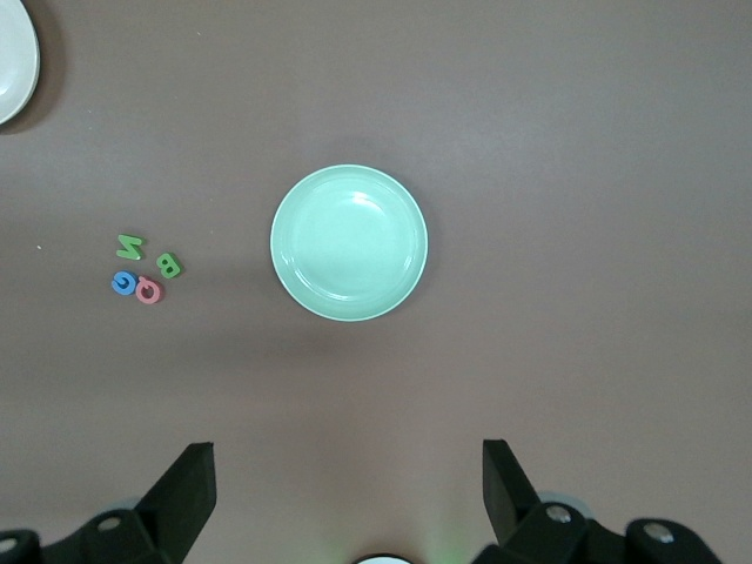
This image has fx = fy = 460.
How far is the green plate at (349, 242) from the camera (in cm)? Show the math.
Real size ≈ 19.8 cm
Opposite edges: (270, 243), (428, 243)
Size in the image = 428 - 270 = 158 px
Distance = focal length · real size / size in the image = 460 · 19.8 / 158 = 57.6 cm
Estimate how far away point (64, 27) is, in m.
0.554
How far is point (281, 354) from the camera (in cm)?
62.8
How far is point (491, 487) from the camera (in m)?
0.139
